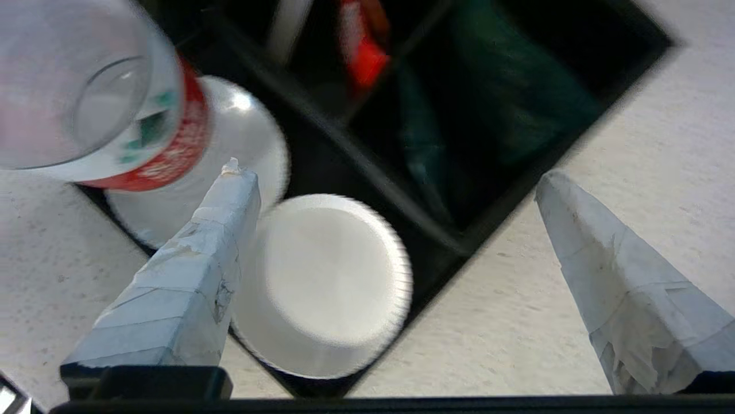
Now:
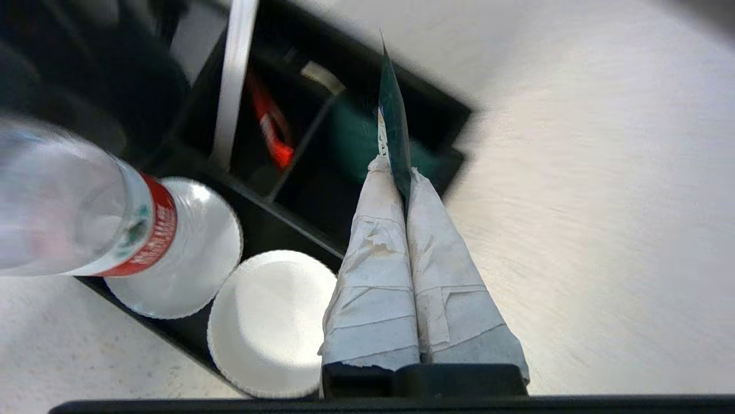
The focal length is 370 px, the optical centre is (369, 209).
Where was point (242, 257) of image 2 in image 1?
[285, 195]
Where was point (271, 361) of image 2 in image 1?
[299, 332]
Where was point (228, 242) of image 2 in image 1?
[268, 172]
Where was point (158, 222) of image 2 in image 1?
[185, 124]
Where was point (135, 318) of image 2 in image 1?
[138, 247]
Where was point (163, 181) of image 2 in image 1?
[199, 78]
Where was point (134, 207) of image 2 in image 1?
[152, 88]
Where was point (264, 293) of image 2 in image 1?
[304, 246]
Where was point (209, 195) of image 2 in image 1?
[252, 108]
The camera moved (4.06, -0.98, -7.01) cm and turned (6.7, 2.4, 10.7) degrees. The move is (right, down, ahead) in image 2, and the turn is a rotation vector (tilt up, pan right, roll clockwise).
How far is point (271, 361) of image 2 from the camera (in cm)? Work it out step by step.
Same point in image 1: (299, 332)
Lens distortion: small
Without the rotation = (299, 332) rotated by (-6.7, -2.4, -10.7) degrees = (309, 396)
Disparity in x = 309 - 271 = 38 px
Pixels from centre = 309 - 369 = -60 px
Depth = (focal length × move right - pixels from centre × move ahead) / disparity = (370 × 4.06 - (-60) × (-7.01)) / 38 = (1502.2 - 420.6) / 38 = 1081.6 / 38 = 28.5 cm
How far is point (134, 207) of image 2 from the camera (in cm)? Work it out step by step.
Same point in image 1: (152, 88)
Lens distortion: small
Without the rotation = (152, 88) rotated by (-6.7, -2.4, -10.7) degrees = (121, 175)
Disparity in y = 175 - 207 = -32 px
Pixels from centre = 175 - 209 = -34 px
Depth = (focal length × move down - pixels from centre × move ahead) / disparity = (370 × (-0.98) - (-34) × (-7.01)) / (-32) = (-362.6 - 238.34) / (-32) = -600.94 / (-32) = 18.8 cm
